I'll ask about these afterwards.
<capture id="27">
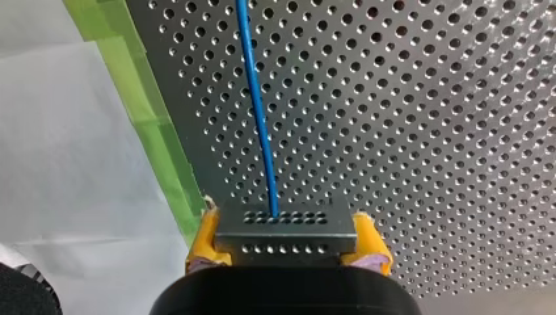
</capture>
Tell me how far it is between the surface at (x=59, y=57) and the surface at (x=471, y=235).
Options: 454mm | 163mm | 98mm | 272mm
454mm
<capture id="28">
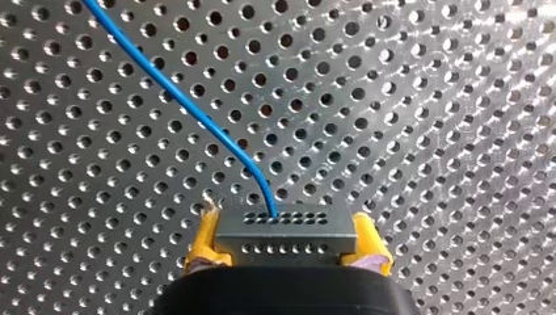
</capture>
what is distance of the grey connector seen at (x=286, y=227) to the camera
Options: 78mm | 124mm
124mm
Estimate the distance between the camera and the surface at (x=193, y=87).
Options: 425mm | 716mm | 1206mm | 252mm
252mm
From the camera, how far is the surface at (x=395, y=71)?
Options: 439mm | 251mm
251mm
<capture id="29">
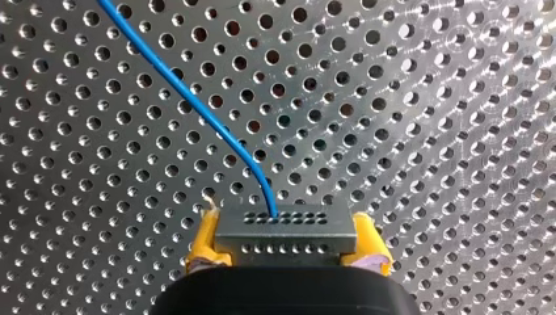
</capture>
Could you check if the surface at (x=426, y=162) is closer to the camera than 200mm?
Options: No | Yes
No
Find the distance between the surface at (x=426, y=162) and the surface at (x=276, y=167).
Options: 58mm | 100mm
100mm
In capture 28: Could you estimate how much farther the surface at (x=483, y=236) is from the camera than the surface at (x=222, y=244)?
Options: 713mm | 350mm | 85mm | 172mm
172mm
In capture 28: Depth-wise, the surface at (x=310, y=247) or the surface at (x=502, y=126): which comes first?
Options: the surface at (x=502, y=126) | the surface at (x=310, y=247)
the surface at (x=310, y=247)
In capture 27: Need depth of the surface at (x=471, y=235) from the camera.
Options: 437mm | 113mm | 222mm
437mm
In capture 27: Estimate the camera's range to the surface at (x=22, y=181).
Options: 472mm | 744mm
472mm
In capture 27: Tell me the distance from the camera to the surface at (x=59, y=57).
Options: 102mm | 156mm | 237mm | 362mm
362mm
